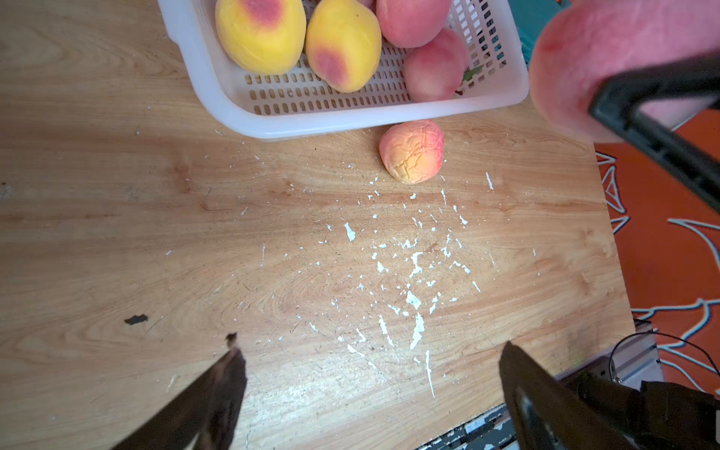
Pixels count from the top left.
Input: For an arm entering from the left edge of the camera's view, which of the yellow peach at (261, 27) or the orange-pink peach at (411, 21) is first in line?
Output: the yellow peach
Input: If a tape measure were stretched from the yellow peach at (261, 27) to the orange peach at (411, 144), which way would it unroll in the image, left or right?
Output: right
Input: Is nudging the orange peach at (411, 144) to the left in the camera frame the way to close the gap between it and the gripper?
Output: yes
